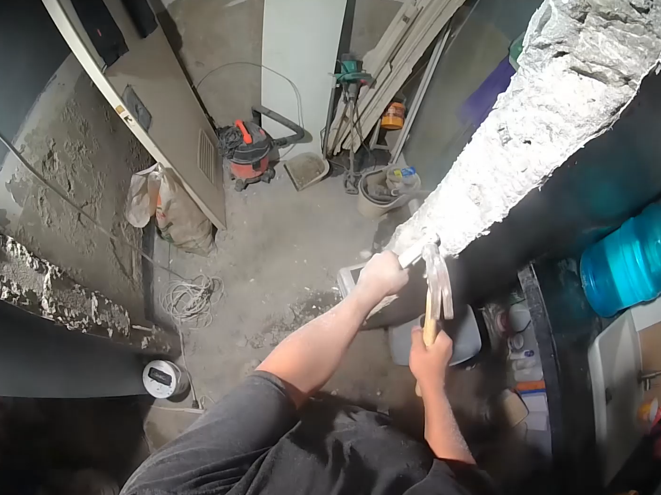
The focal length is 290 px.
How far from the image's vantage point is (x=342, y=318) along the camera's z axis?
0.445m

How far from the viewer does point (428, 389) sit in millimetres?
421

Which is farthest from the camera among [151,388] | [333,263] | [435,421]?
[333,263]

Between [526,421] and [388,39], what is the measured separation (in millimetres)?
2320

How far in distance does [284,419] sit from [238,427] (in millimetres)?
61

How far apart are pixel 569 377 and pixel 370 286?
69.4cm

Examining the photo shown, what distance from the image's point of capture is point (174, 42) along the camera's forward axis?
113.3 cm

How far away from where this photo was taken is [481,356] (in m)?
1.480

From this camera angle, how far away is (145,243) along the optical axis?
146.1 centimetres

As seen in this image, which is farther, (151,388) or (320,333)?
(151,388)

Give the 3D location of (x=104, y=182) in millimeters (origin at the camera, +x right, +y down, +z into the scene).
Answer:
(-1015, -301, 988)

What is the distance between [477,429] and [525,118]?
161.2cm

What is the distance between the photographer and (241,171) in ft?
5.687

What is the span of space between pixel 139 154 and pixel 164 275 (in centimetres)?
75.0

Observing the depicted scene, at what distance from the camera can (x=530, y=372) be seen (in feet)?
3.980

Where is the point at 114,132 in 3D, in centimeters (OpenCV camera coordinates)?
(-107.6, -58.1, 106.2)

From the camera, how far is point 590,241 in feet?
2.191

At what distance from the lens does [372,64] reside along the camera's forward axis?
153.5 cm

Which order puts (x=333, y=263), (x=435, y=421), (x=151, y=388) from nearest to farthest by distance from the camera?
(x=435, y=421) → (x=151, y=388) → (x=333, y=263)

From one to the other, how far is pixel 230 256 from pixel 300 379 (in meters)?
1.344

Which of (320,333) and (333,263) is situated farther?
(333,263)

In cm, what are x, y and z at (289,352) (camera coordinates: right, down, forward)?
(-5.7, 14.3, 37.7)

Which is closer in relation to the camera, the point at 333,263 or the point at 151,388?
the point at 151,388
